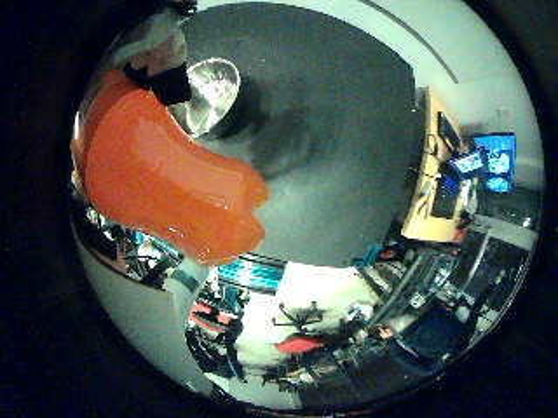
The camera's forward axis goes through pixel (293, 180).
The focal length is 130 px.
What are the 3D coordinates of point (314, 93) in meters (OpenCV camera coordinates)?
(0.029, -0.221, 0.322)

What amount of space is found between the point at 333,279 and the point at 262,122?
1407 millimetres

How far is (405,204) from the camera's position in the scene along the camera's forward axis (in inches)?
32.99

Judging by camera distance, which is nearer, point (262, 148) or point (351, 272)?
point (262, 148)

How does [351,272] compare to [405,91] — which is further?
[351,272]

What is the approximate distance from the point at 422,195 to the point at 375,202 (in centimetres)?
25.8

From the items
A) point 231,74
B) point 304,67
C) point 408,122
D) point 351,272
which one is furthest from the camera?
point 351,272

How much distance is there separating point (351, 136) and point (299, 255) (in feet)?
1.124

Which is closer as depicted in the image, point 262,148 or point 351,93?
point 262,148

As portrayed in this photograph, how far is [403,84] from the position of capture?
38.6 cm

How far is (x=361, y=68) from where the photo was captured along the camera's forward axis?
1.152ft

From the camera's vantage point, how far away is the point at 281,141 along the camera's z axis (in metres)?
0.306

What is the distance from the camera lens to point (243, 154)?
0.290 metres

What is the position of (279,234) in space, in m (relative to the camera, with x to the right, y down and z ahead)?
(-0.059, 0.145, 0.304)

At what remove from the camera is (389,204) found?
36.0 centimetres

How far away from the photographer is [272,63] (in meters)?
0.301

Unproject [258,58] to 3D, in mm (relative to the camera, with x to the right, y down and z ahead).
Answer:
(-132, -343, 294)

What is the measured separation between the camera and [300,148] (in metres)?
0.314

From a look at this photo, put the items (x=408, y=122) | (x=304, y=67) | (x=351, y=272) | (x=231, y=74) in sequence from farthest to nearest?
(x=351, y=272) > (x=408, y=122) > (x=304, y=67) > (x=231, y=74)

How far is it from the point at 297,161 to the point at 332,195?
123 millimetres

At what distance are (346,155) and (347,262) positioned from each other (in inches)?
12.20

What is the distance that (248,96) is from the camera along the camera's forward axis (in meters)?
0.291

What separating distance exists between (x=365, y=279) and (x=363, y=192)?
2.820 ft
